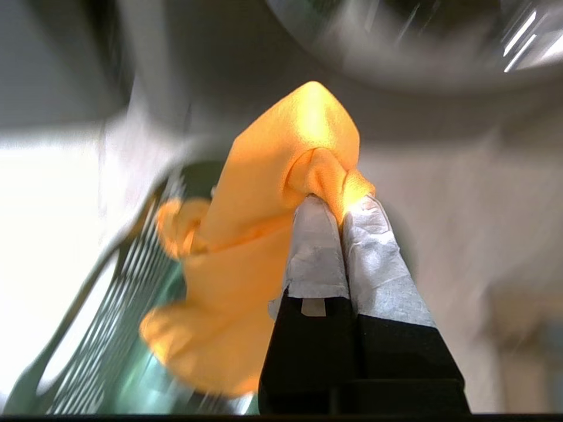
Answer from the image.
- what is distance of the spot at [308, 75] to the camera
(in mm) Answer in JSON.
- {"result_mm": 527}
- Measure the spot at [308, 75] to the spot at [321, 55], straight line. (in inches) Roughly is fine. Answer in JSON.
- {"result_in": 2}
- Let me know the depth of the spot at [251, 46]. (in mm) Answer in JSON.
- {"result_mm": 458}
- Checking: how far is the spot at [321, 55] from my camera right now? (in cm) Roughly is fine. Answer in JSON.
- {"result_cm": 48}
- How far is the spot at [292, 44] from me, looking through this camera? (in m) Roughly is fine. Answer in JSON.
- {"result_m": 0.46}
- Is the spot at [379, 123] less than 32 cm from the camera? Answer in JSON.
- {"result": false}
